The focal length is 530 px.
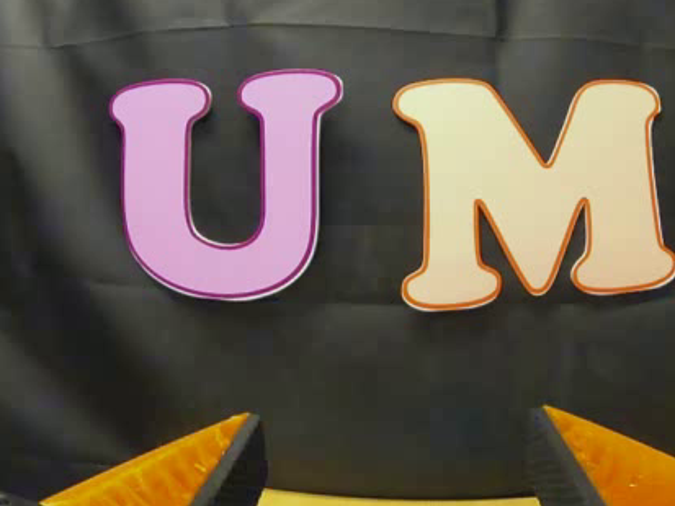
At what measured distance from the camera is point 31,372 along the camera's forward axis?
2.135ft

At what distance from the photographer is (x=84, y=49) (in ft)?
2.170

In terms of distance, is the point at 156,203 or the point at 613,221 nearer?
the point at 613,221

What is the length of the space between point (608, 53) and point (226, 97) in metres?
0.498

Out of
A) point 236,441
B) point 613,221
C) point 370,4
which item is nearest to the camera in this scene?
point 236,441

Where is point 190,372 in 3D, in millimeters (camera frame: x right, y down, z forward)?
(-186, 173, 625)

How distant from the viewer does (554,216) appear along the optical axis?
56.0cm

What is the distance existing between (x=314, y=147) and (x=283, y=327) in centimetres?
23.9

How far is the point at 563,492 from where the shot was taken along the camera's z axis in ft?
0.349

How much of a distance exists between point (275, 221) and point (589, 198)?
367mm

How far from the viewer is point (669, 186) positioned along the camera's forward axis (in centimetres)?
53.9

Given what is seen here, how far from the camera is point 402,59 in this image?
1.954 ft

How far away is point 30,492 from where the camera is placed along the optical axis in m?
0.649

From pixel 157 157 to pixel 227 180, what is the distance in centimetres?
10.1

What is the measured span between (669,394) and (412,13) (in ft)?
2.134

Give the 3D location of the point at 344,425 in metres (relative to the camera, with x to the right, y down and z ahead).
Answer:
(0.003, 0.241, 0.611)

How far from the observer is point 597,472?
4.05 inches

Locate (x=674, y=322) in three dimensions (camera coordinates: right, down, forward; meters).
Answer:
(0.401, 0.108, 0.535)

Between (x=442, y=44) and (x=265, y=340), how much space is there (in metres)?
0.464

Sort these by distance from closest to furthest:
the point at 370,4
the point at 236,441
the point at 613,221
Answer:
the point at 236,441 → the point at 613,221 → the point at 370,4

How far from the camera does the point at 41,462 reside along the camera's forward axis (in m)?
0.650

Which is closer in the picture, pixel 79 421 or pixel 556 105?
pixel 556 105
